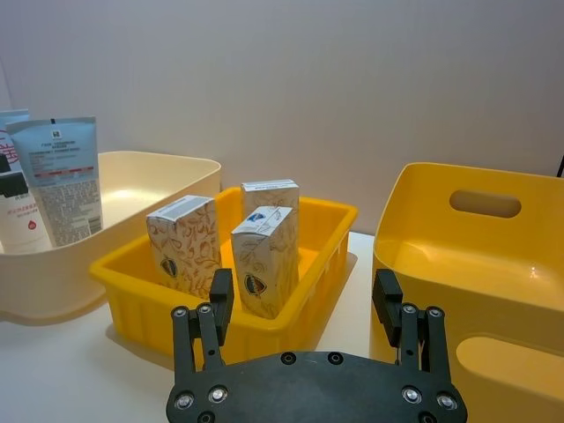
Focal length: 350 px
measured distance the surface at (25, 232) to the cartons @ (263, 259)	12.5 in.
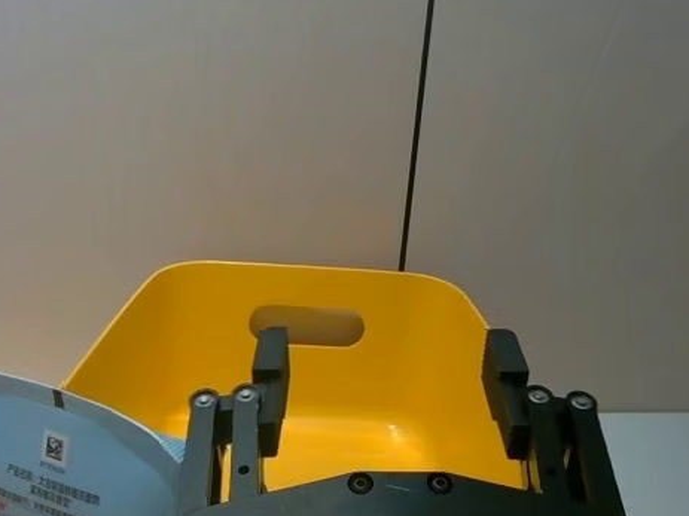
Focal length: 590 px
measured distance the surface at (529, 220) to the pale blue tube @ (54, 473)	13.5 in.
